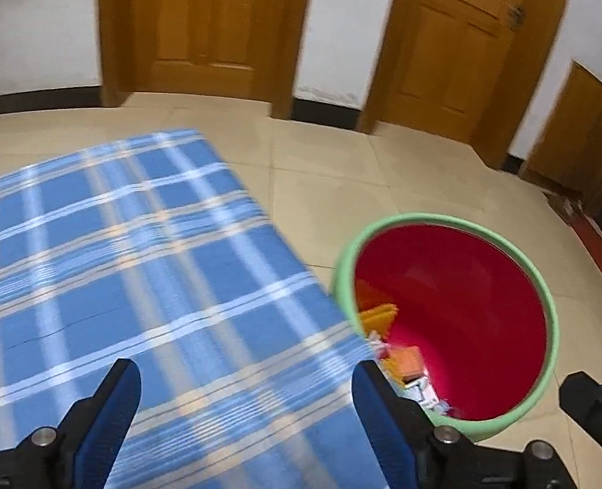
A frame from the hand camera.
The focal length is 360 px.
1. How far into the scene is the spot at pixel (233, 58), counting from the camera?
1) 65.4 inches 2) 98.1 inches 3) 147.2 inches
1) 65.4 inches
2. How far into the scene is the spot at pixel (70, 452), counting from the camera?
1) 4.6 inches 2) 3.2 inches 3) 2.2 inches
3) 2.2 inches
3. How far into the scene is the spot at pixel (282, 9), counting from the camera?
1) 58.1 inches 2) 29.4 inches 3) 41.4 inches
1) 58.1 inches
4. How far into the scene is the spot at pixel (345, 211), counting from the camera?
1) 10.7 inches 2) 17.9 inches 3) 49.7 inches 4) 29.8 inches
3) 49.7 inches
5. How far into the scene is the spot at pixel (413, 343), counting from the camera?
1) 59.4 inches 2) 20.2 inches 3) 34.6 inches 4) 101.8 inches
2) 20.2 inches
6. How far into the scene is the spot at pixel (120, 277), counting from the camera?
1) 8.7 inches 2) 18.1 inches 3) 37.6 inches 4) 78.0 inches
1) 8.7 inches
